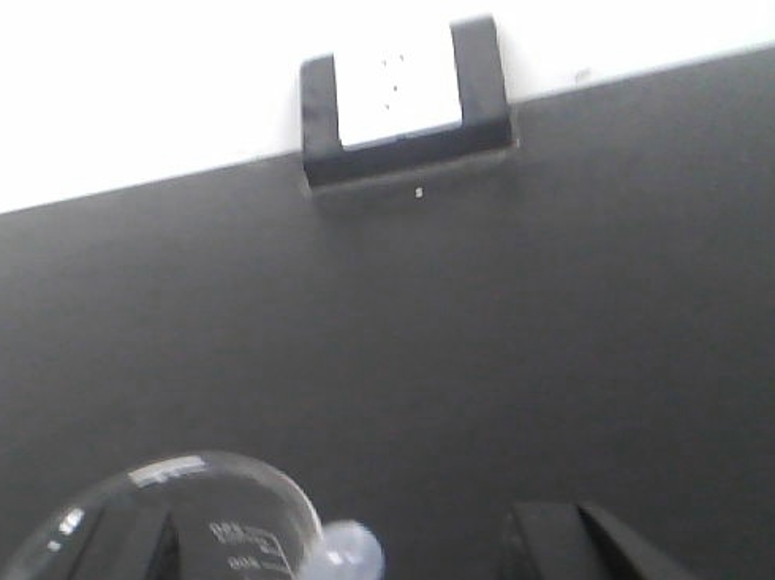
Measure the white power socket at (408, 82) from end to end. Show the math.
Real size ≈ 8.5 cm
Opposite edges: (337, 99), (456, 72)
Size in the image = √((456 − 337)² + (99 − 72)²) = 122 px
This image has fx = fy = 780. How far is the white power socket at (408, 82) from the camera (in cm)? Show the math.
Depth = focal length × real size ÷ size in the image = 780 × 8.5 ÷ 122 = 54.3 cm
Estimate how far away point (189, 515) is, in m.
0.199
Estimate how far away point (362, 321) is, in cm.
41.2
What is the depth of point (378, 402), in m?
0.354
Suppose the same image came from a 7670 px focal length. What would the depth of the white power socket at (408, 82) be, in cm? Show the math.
Depth = focal length × real size ÷ size in the image = 7670 × 8.5 ÷ 122 = 534.4 cm
